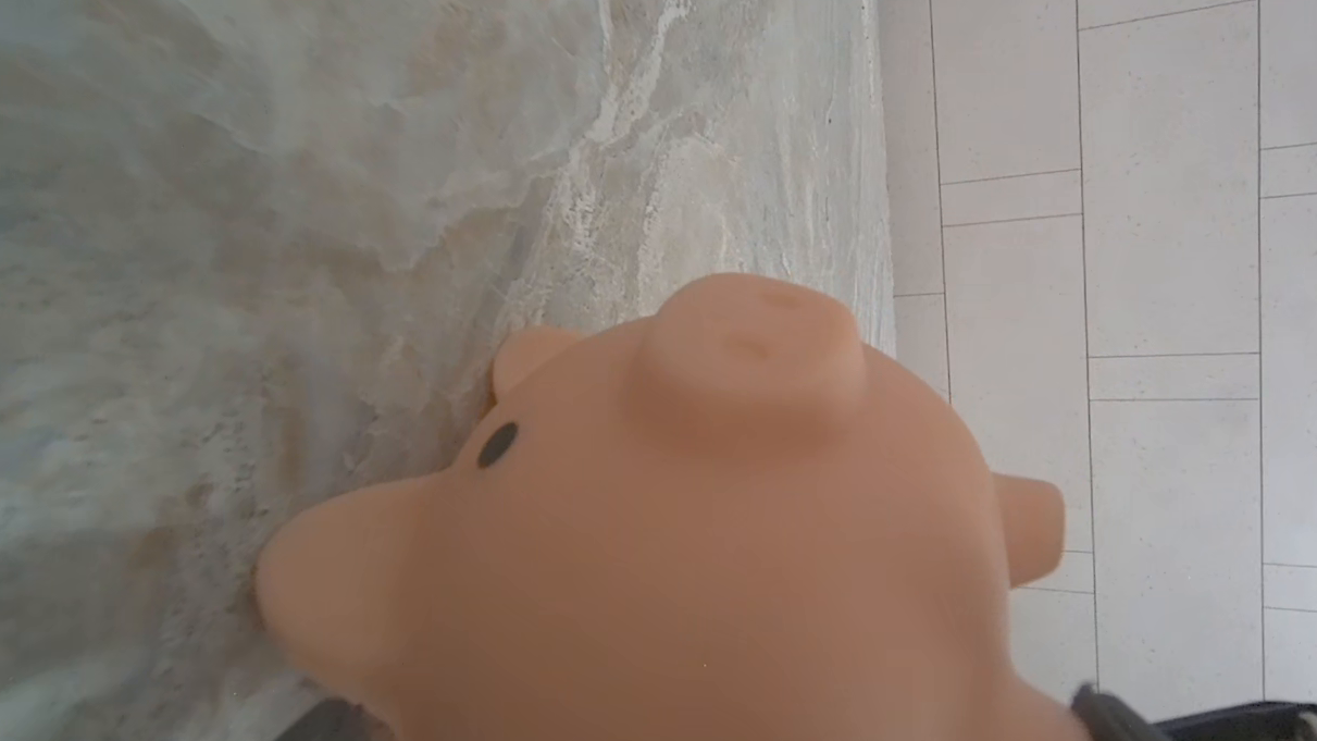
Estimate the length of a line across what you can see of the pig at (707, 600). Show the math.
True span ≈ 9.6 cm
Edge pixels: (257, 600), (1009, 600)
Apparent span = 1009 - 257 = 752 px
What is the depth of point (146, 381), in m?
0.090
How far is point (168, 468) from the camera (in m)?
0.092
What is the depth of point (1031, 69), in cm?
66.1
